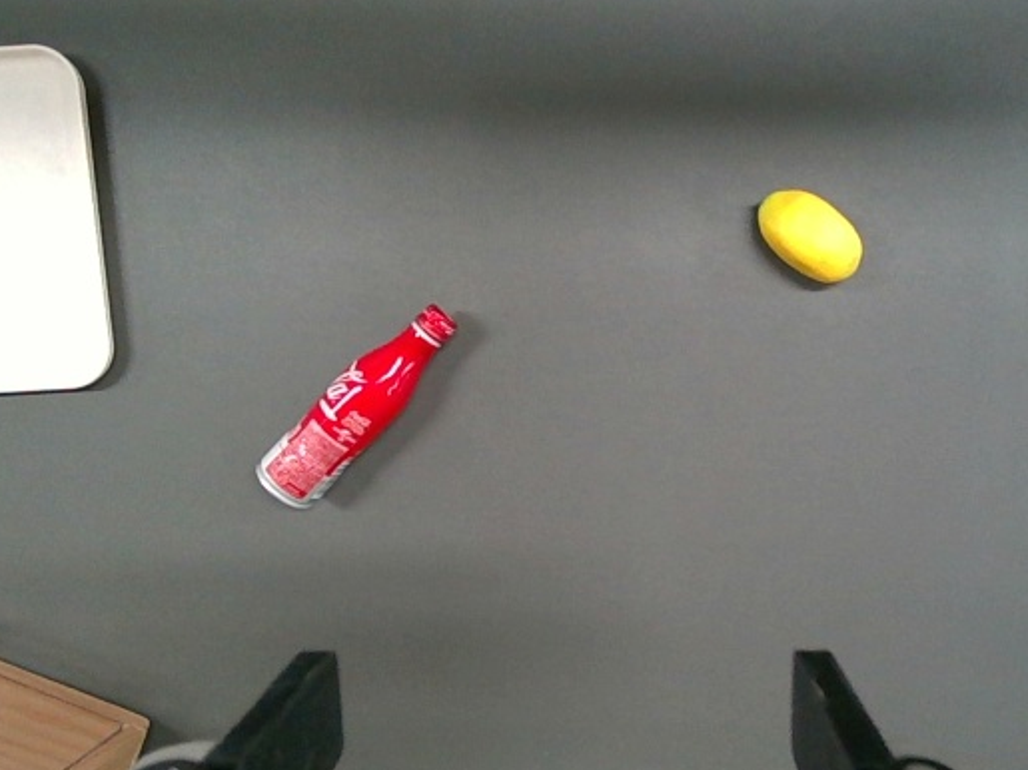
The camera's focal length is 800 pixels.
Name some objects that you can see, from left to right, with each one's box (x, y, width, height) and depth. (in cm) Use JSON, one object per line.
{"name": "red bottle", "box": [256, 305, 201, 204], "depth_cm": 54.2}
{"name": "yellow lemon", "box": [759, 190, 103, 93], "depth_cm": 53.5}

